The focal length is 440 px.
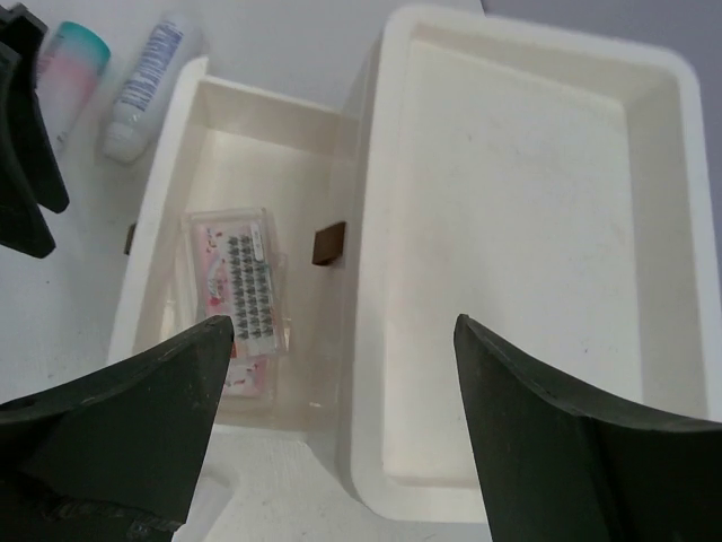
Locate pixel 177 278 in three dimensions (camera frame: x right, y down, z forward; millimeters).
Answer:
(-136, 0, 327)

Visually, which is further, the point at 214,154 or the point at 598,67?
the point at 214,154

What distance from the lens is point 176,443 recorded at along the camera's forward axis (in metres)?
0.106

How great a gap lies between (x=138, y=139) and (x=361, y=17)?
0.298 m

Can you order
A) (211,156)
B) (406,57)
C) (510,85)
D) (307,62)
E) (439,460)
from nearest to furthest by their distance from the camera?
(439,460)
(406,57)
(510,85)
(211,156)
(307,62)

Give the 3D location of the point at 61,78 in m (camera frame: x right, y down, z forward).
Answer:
(-0.263, -0.175, 0.384)

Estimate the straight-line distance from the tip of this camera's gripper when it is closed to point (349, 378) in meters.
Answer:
0.057

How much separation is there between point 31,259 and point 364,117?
0.334 m

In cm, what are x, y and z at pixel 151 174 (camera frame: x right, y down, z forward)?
(-13.7, -6.7, 28.6)

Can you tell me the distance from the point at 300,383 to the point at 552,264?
213 mm

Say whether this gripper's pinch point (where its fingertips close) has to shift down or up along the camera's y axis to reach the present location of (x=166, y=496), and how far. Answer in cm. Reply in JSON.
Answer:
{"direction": "down", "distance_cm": 3.3}

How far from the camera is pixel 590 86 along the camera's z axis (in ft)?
0.909

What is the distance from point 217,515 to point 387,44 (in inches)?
15.60

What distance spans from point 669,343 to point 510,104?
167mm

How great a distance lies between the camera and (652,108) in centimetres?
27.7

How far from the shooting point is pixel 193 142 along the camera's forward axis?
1.110 feet

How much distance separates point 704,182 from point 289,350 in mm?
306

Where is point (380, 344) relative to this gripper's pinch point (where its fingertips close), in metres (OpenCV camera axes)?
(0.015, 0.014, 0.055)

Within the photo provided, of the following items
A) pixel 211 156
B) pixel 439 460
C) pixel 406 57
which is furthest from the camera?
pixel 211 156

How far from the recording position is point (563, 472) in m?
0.069

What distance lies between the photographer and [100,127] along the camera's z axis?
0.420 metres

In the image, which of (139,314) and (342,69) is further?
(342,69)

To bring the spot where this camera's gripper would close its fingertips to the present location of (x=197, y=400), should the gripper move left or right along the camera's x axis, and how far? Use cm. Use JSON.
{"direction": "left", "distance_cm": 3.8}

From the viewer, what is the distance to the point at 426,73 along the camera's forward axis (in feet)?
0.826

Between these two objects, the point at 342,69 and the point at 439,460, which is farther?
the point at 342,69

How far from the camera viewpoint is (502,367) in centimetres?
9.9

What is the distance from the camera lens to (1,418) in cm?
6.6
